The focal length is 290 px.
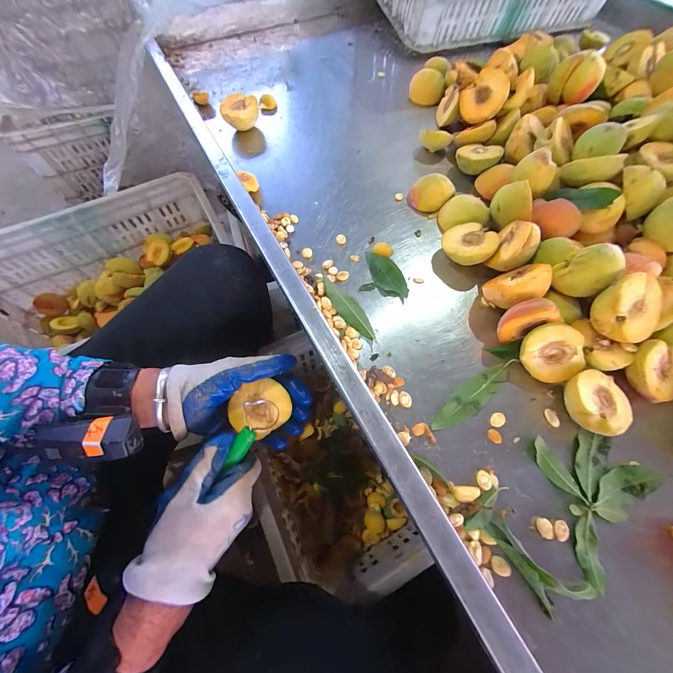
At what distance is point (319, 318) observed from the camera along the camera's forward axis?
0.939 feet

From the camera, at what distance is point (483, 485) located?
0.855 ft

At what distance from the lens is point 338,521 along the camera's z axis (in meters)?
0.457

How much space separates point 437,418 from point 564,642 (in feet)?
0.595

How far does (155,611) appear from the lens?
0.209m

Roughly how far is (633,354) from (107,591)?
52.7 cm

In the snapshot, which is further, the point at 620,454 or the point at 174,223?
the point at 174,223

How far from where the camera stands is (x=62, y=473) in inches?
11.65

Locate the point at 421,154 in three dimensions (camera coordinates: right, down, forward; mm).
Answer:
(152, -326, 512)

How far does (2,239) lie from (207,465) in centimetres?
69.5

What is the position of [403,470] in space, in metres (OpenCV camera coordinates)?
(0.054, 0.107, 0.229)

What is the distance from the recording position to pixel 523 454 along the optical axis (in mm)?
276

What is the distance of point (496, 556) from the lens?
24.0 centimetres

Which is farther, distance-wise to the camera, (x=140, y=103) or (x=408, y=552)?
(x=140, y=103)

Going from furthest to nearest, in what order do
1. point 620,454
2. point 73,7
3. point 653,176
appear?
point 73,7 → point 653,176 → point 620,454

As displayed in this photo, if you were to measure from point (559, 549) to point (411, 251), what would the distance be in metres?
0.343

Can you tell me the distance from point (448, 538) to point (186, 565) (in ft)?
0.654

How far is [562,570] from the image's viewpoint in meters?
0.236

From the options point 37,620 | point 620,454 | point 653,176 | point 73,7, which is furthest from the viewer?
point 73,7

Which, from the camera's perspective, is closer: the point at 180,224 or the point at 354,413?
the point at 354,413

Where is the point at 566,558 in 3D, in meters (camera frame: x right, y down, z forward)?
(0.193, 0.186, 0.241)

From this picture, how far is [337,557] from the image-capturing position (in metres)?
0.444

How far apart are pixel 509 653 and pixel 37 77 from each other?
1.170m
